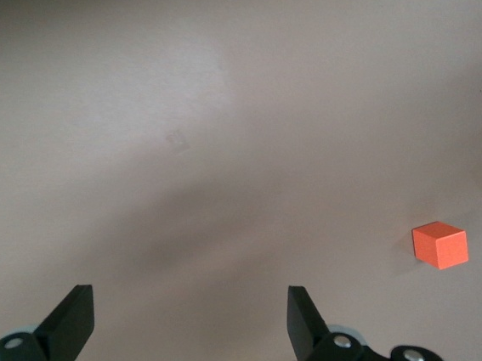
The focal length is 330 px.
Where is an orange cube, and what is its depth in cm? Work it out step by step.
Pixel: (439, 241)
Endpoints: (437, 222), (444, 267)
Apparent size = √((444 − 437)² + (267 − 222)²) = 46 px
Actual size ≈ 7.0 cm
Depth = focal length × actual size / apparent size = 330 × 7.0 / 46 = 50.2 cm
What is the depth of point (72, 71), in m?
0.41
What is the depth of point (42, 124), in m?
0.42
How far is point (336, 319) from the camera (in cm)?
52.1
